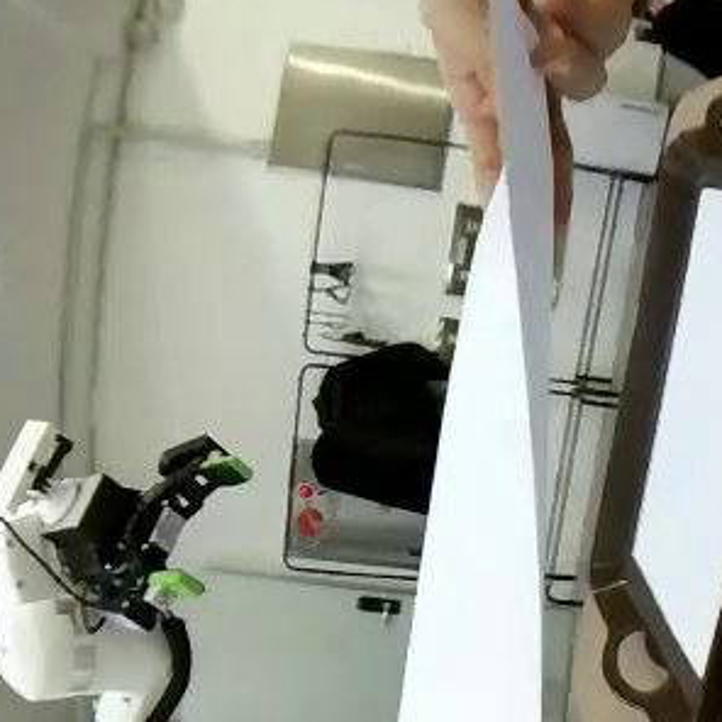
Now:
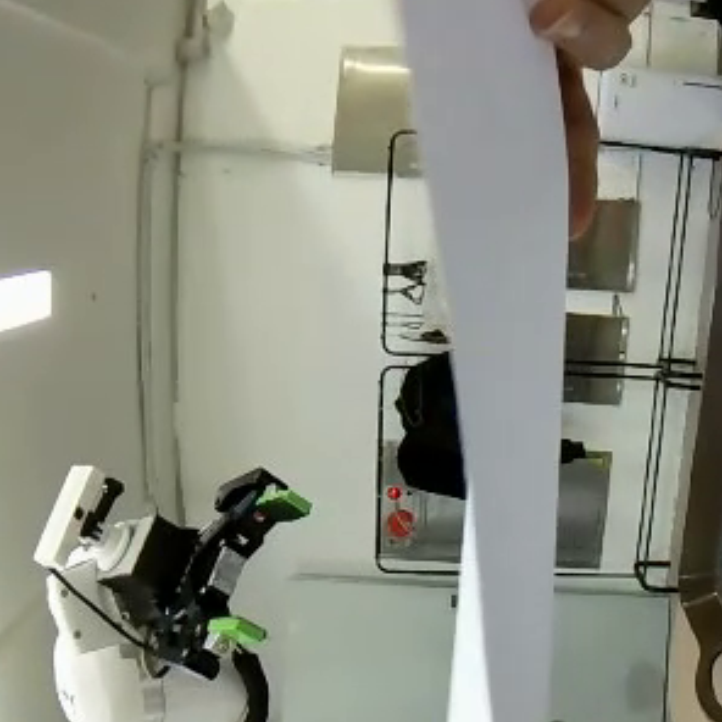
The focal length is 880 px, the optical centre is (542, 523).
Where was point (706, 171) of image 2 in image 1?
[634, 194]
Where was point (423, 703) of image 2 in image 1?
[323, 702]
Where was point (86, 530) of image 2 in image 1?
[37, 483]
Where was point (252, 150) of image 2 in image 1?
[191, 139]
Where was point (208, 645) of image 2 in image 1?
[148, 597]
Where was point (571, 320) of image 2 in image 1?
hidden
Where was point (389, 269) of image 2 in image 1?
[316, 268]
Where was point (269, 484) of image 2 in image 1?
[212, 450]
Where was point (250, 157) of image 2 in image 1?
[188, 146]
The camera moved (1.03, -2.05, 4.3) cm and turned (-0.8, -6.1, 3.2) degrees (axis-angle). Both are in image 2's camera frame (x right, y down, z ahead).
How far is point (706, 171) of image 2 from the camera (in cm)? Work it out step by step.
In image 1: (634, 194)
Lens distortion: too large to triangulate
Depth by eye: about 384.0 cm
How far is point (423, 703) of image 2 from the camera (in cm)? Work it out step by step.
In image 1: (323, 702)
Lens distortion: small
With the camera's turn undone = (323, 702) rotated by (0.8, 6.1, -3.2) degrees = (430, 695)
Shift in y = 695 - 703 = -8 px, too small to triangulate
Depth by eye: about 482.6 cm
